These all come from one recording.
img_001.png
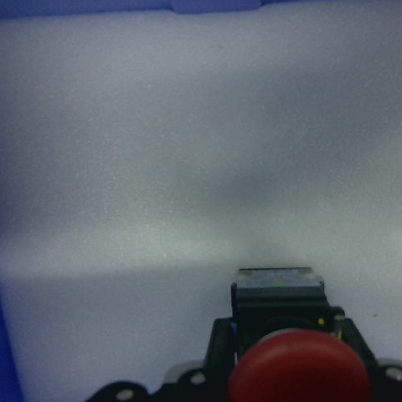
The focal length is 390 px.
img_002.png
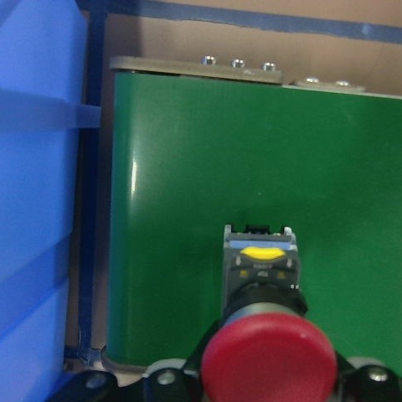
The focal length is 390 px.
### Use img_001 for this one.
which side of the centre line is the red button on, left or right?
Right.

